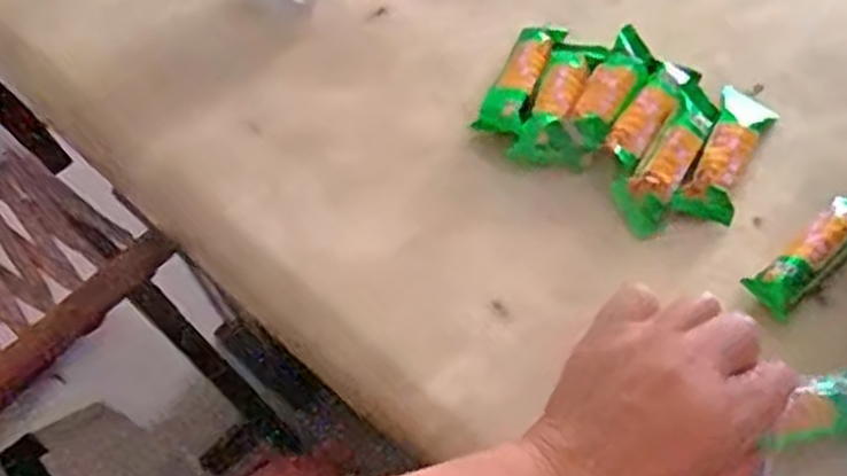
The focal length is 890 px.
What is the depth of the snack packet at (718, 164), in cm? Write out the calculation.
Opposite edges: (752, 95), (696, 218)
Real size: about 7.3 cm
Size in the image = sqrt((752 - 696)^2 + (218 - 95)^2) = 135 px
Distance = focal length * real size / size in the image = 890 * 7.3 / 135 = 48.1 cm
